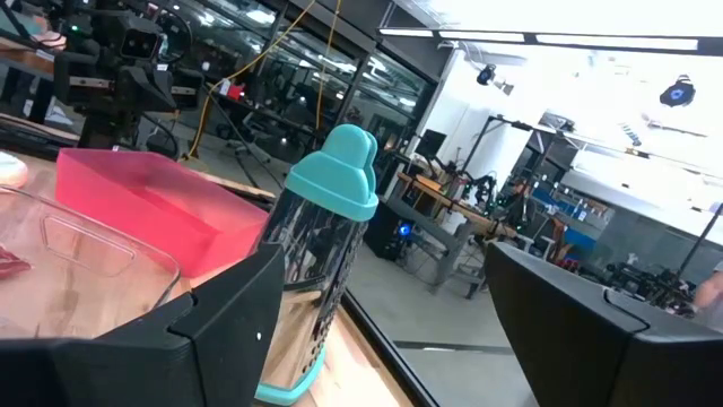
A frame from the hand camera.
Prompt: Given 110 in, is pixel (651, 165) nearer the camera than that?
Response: No.

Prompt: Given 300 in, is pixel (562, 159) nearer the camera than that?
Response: Yes.

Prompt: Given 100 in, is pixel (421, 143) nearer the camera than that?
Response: No.

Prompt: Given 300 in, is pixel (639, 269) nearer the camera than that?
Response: Yes.

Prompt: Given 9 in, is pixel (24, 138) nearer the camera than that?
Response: No.

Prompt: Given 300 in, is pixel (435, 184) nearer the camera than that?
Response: Yes.

